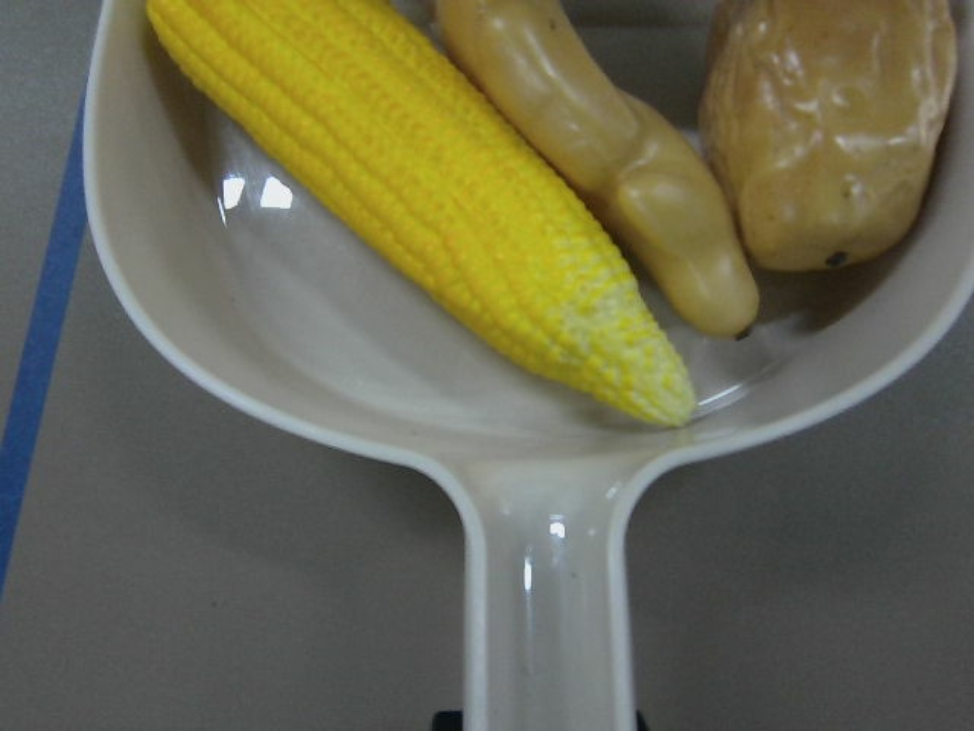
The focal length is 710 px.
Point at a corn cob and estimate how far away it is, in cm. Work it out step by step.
Position in the image: (337, 84)
Edge pixels: (379, 250), (502, 119)
Span in the image = √((502 − 379)² + (250 − 119)²) = 180 px
Real span ≈ 4.6 cm
Depth = focal length × real span / span in the image = 710 × 4.6 / 180 = 18.1 cm
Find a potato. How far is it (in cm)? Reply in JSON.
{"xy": [824, 105], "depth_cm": 16.6}
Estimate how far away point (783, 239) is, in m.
0.17
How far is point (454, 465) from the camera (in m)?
0.15
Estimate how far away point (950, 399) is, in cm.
21.2
